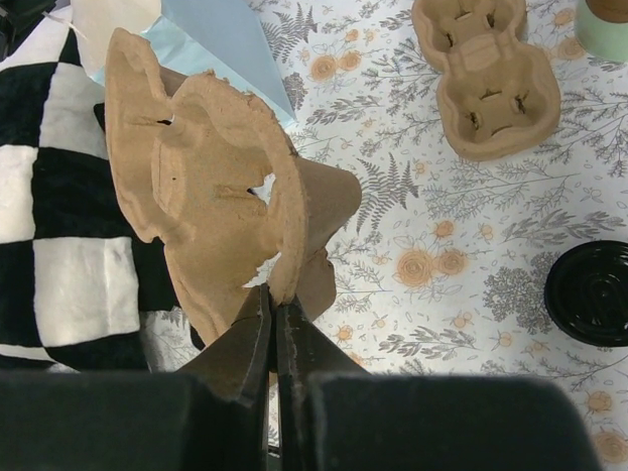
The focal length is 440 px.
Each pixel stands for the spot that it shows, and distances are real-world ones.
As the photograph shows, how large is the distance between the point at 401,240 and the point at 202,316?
0.396 m

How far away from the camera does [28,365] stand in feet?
2.147

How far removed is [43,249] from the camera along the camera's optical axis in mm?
579

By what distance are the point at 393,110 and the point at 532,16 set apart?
18.1 cm

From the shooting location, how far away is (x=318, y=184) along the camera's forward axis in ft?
0.408

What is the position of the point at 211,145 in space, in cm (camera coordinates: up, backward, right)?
(3.6, -17.2, -4.1)

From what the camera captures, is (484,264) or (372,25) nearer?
(484,264)

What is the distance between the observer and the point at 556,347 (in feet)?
1.486

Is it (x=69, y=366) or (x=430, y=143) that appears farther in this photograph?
(x=69, y=366)

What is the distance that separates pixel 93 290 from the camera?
1.979 ft

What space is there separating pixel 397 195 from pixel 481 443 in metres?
0.531

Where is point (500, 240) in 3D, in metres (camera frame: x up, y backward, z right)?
(-0.006, -0.492, 0.202)

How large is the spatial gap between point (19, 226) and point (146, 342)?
25.9 centimetres

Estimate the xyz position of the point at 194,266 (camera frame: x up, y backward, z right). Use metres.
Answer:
(-0.014, -0.190, -0.054)

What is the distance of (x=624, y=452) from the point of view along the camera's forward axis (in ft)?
1.369

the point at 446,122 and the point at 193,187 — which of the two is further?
the point at 446,122

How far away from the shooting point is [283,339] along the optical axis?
0.316 ft

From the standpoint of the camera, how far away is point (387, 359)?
522 mm

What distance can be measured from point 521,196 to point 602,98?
12.4 centimetres

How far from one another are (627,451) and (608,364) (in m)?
0.076

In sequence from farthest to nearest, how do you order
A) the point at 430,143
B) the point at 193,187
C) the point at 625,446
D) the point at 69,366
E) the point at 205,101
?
1. the point at 69,366
2. the point at 430,143
3. the point at 625,446
4. the point at 193,187
5. the point at 205,101

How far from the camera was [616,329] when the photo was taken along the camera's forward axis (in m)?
0.387

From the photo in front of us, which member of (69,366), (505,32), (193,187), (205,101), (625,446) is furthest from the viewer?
(69,366)
